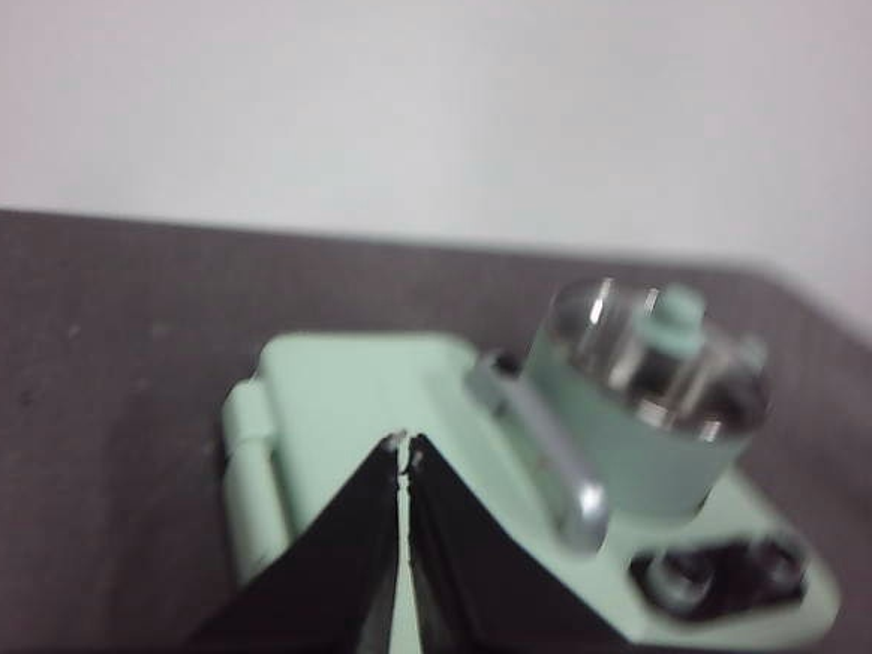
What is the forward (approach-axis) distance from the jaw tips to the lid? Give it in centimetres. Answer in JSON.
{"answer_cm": 31.1}
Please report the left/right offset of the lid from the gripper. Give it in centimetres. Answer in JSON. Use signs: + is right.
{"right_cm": 16.2}
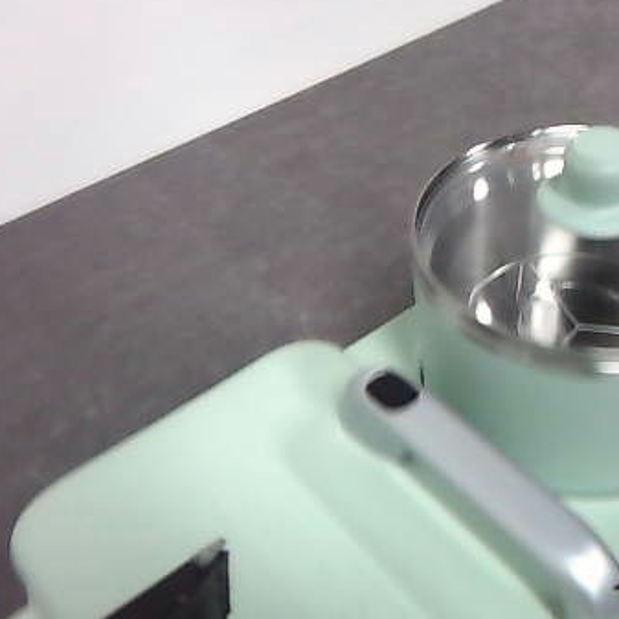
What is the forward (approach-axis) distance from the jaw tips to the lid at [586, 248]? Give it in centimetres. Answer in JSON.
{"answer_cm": 24.6}
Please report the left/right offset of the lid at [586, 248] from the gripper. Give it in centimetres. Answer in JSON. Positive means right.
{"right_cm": 6.5}
